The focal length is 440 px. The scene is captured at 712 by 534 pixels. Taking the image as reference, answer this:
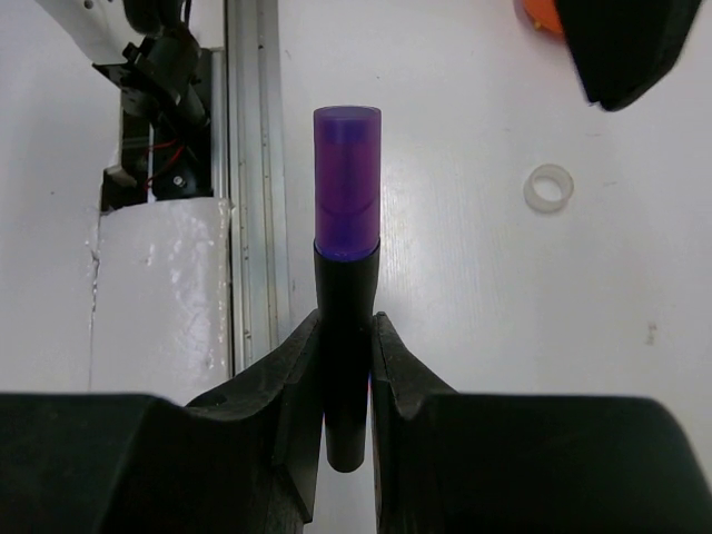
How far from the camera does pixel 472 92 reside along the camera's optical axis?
539 millimetres

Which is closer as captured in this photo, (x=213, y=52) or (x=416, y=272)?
(x=416, y=272)

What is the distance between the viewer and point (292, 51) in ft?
1.832

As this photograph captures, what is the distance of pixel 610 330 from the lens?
0.465 m

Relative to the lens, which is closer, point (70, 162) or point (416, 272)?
point (416, 272)

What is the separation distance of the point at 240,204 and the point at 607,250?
42.7cm

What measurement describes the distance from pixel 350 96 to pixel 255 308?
28.3 centimetres

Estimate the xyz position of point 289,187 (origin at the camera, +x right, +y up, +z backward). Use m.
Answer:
(-0.089, 0.089, -0.511)

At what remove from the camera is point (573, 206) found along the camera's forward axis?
50.1 cm

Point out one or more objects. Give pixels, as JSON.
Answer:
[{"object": "orange cup", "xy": [536, 15]}, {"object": "white tape ring", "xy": [551, 187]}]

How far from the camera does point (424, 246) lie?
0.491 meters

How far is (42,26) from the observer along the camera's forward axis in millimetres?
571

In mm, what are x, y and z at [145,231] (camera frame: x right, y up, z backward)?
(-251, 36, -493)

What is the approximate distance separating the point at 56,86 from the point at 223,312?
0.376m

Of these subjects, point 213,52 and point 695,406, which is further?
point 213,52

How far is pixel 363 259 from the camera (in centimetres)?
10.7

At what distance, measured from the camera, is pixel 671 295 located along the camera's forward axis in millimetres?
474
